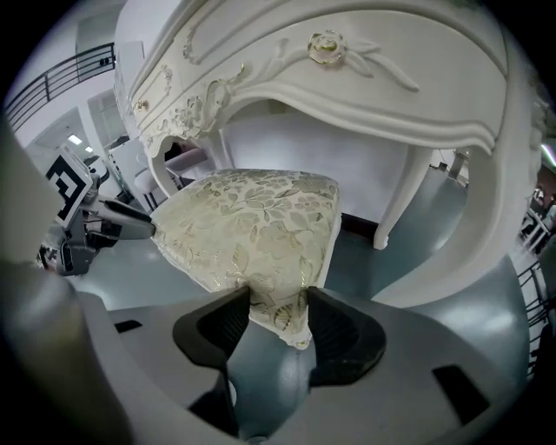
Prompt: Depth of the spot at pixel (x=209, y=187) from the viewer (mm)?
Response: 180 millimetres.

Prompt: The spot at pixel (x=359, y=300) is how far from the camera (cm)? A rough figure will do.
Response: 6 centimetres.

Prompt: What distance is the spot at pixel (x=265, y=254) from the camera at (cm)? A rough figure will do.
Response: 11 centimetres.

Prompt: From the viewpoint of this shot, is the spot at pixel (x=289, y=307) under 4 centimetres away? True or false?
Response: False.

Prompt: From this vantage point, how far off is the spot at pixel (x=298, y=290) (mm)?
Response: 92 millimetres.

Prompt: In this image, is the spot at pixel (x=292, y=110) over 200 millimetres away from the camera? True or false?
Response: True.

